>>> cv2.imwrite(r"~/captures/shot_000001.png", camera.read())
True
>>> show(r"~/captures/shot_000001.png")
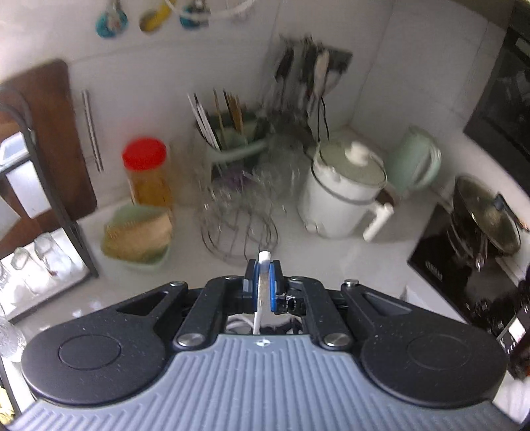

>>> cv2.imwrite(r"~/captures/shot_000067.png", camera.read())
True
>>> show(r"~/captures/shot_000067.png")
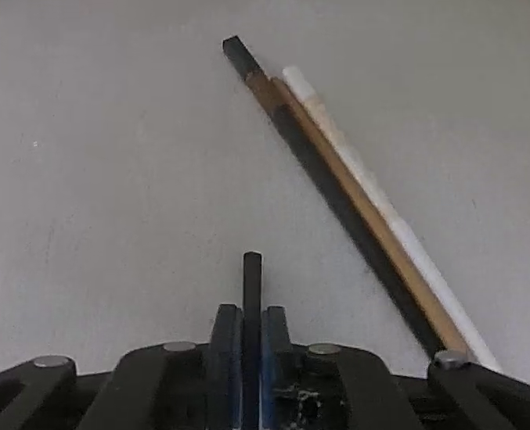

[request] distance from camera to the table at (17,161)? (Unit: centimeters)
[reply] 19.8
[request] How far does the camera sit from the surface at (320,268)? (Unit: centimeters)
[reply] 19.2
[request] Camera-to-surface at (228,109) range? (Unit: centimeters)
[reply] 21.6
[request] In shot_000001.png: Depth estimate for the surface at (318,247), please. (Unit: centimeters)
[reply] 56.9
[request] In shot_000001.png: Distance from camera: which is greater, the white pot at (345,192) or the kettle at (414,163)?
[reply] kettle
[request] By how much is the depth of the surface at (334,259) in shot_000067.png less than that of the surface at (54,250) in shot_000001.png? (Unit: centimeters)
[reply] 14.3
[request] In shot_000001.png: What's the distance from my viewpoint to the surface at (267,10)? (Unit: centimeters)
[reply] 43.9
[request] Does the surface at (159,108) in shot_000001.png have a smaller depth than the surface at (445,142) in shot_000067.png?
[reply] no
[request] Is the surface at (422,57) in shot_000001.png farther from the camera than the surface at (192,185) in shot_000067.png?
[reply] yes
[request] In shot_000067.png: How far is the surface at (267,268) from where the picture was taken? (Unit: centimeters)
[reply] 19.0
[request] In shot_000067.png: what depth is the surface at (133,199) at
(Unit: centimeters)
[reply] 19.6
